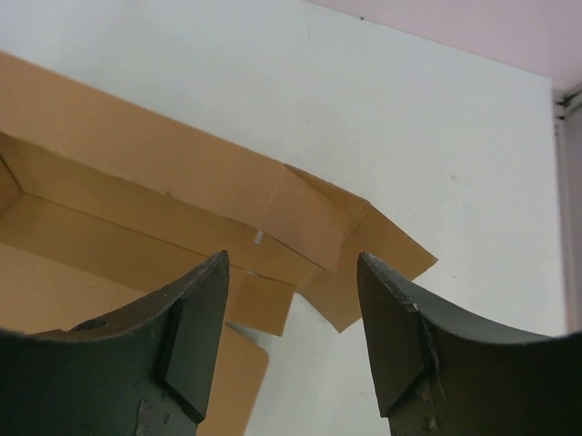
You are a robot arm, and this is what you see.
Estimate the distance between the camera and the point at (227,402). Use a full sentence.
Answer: From where the picture was taken, the point at (227,402) is about 14.2 inches away.
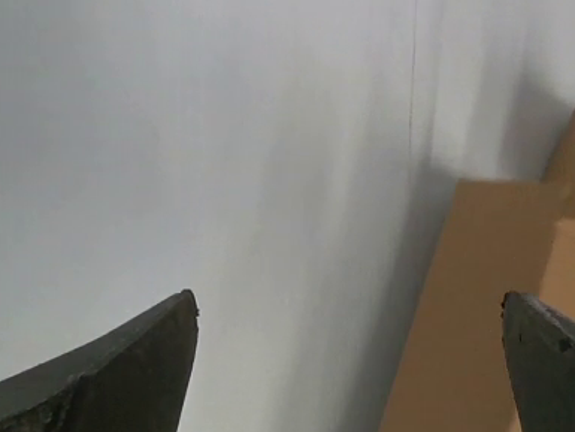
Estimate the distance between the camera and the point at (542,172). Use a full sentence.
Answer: From where the picture was taken, the point at (542,172) is about 10.8 inches away.
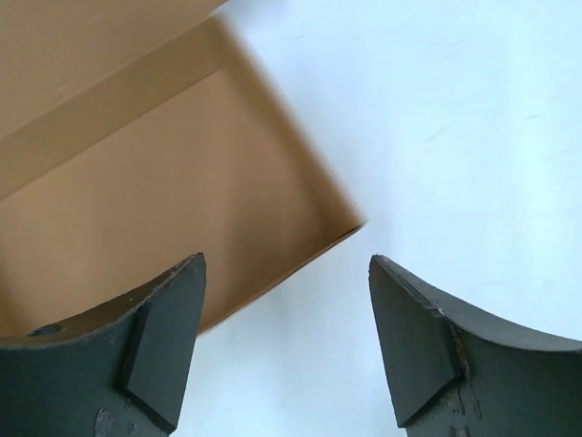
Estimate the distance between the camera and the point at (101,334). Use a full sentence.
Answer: From where the picture was taken, the point at (101,334) is about 2.9 inches away.
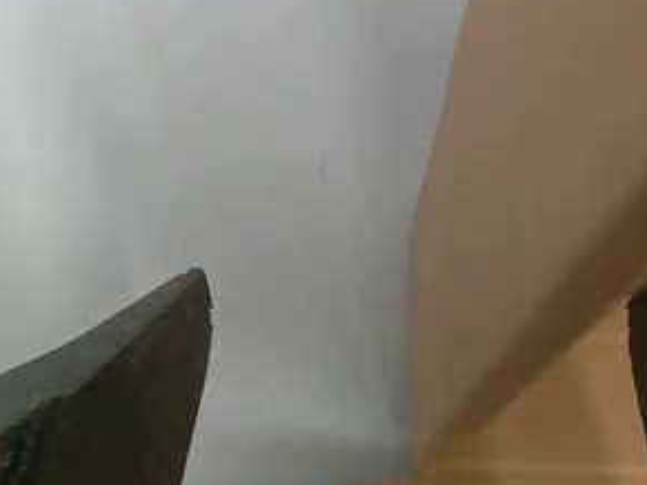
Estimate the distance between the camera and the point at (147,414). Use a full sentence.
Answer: From where the picture was taken, the point at (147,414) is about 4.8 inches away.
